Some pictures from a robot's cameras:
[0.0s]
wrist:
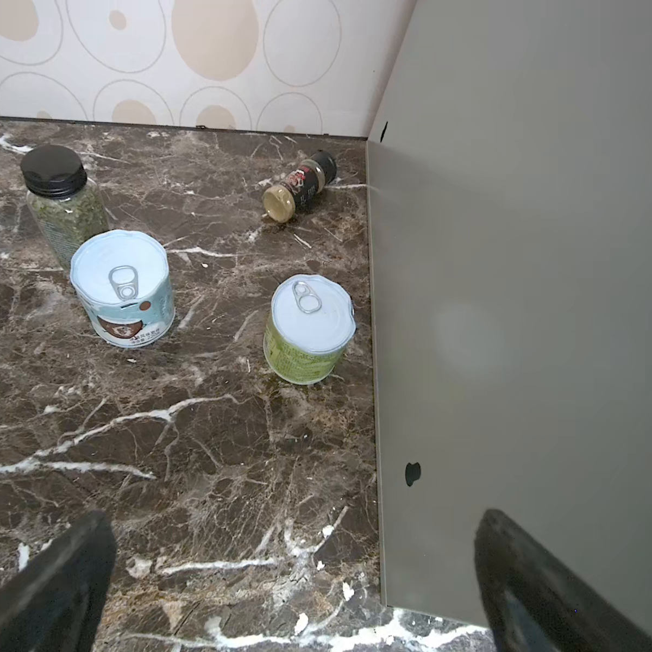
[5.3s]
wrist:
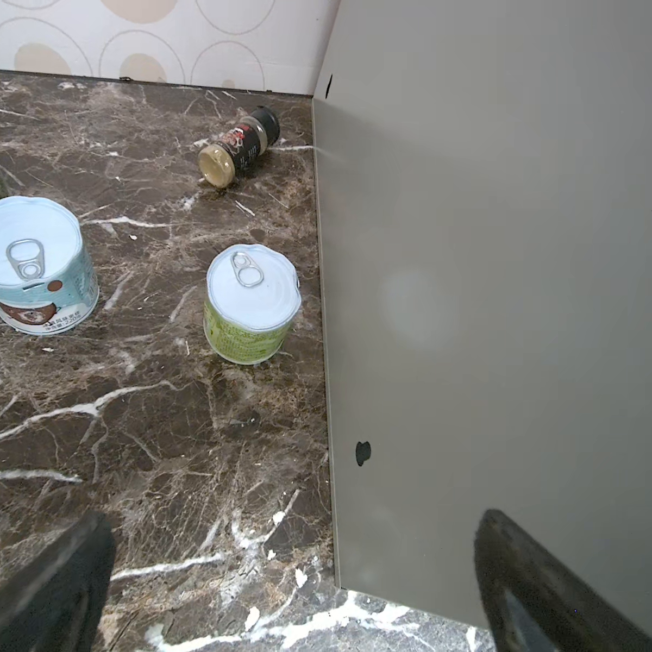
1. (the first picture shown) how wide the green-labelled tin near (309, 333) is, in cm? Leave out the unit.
7.1
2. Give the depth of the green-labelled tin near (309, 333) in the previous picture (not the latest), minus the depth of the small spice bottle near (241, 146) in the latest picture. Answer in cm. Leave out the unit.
-8.9
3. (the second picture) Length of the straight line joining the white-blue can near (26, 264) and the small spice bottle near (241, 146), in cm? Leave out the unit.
23.7
